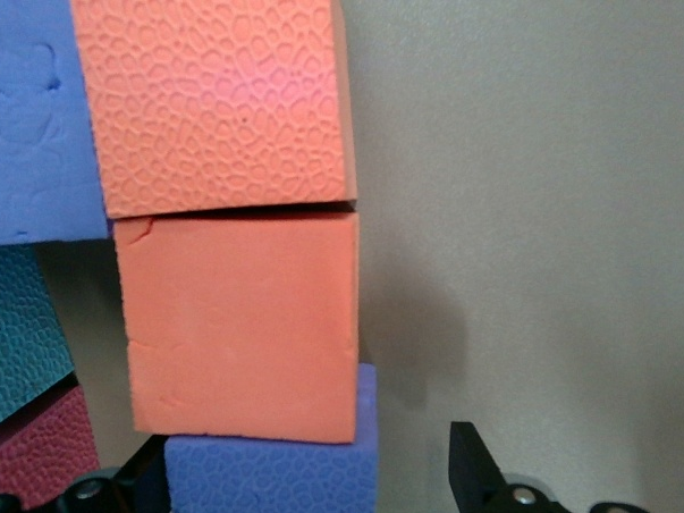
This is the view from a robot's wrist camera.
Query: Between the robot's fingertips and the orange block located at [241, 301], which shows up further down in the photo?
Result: the robot's fingertips
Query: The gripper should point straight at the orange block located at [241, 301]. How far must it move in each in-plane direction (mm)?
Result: 18mm left, then 60mm up
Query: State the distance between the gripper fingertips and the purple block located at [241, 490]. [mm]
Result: 45mm
